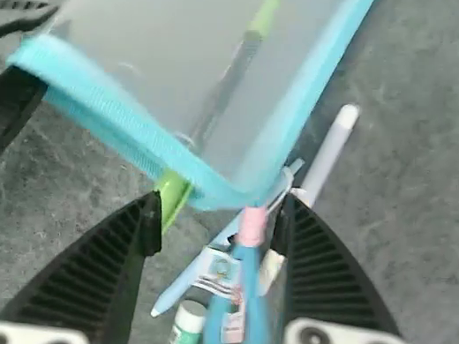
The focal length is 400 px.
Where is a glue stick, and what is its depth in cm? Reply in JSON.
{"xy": [184, 337], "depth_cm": 27.6}
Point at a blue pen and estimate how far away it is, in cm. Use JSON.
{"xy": [180, 286], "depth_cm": 27.6}
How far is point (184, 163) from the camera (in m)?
0.180
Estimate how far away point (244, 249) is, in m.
0.257
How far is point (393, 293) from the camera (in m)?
0.294
